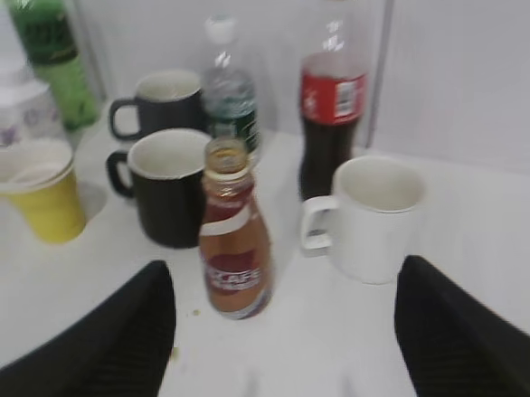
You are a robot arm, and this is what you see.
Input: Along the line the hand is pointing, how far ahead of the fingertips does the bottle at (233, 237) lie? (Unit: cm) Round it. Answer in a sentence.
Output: Along the gripper's pointing direction, the bottle at (233, 237) lies ahead of the fingertips by 16 centimeters.
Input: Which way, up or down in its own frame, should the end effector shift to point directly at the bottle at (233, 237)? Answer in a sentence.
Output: In the gripper frame, the vertical direction toward the bottle at (233, 237) is down.
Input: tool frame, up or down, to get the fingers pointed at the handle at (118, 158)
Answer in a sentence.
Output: To aim directly at the handle at (118, 158), the end effector must shift, in its own frame, down.
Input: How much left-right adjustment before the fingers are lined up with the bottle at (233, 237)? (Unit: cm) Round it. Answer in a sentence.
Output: Measured left/right from the fingertips, the bottle at (233, 237) sits 3 centimeters left.
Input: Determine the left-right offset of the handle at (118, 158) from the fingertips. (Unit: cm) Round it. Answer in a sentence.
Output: Seen from the wrist camera, the handle at (118, 158) is offset from the fingertips by 16 centimeters left.
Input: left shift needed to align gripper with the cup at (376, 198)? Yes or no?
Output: No
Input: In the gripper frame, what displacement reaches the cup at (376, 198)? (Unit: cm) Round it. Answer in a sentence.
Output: The hand-frame displacement from the fingertips to the cup at (376, 198) is 8 centimeters right, 9 centimeters down and 25 centimeters forward.
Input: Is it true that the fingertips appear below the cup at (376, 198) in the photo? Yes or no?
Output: Yes.
